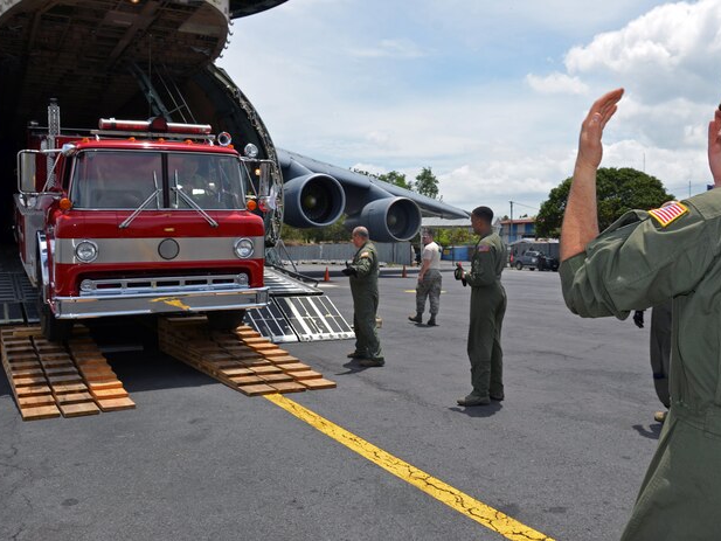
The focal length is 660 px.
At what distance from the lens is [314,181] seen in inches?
609

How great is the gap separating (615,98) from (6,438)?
5212 mm

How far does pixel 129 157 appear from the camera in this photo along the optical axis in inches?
303

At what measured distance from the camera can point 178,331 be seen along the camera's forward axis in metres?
9.02

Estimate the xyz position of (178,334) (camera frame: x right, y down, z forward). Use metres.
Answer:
(-2.42, 0.85, 8.85)

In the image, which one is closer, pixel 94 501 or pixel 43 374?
pixel 94 501

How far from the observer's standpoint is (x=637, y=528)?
5.53 ft

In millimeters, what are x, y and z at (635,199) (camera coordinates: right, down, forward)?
(22497, -5840, 53244)

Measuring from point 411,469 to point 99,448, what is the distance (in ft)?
7.73

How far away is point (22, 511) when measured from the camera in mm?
3884

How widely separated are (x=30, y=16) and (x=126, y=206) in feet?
14.2

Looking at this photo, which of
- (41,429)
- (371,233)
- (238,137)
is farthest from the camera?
(371,233)

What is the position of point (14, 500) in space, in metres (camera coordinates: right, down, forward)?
(-2.08, 1.38, 4.04)

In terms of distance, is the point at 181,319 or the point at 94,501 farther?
the point at 181,319

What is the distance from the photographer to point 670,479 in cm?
163

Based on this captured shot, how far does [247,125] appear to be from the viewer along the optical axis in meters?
11.8

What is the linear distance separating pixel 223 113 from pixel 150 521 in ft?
31.5

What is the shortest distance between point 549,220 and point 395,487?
178ft

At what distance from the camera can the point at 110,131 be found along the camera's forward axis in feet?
27.4

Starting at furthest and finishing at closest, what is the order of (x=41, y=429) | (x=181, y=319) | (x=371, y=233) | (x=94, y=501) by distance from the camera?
(x=371, y=233) → (x=181, y=319) → (x=41, y=429) → (x=94, y=501)

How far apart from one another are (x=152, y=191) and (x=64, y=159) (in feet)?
3.68

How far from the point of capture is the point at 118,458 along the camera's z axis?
4.75 m

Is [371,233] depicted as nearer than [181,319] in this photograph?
No
